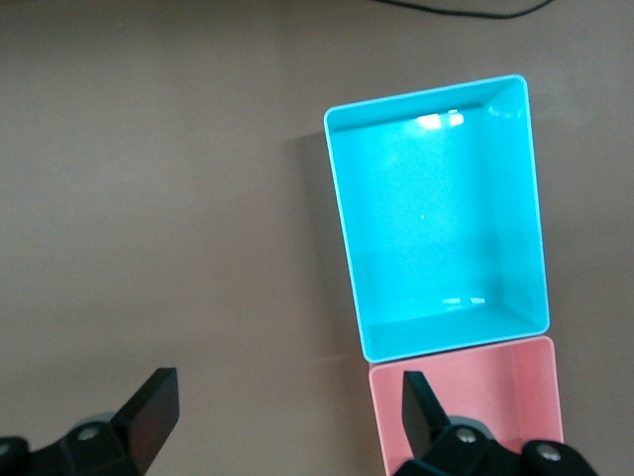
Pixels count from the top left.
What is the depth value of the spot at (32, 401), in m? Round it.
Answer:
0.60 metres
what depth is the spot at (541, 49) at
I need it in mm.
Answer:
530 millimetres
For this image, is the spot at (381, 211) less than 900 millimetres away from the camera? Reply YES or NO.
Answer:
YES
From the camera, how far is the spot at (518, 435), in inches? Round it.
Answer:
24 inches
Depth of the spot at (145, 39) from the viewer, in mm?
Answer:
530 millimetres
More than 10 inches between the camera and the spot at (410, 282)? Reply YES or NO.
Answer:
YES
